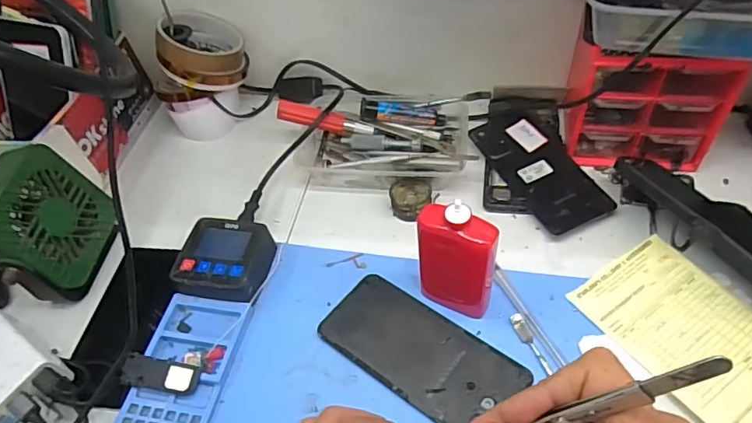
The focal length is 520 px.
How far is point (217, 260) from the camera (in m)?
0.436
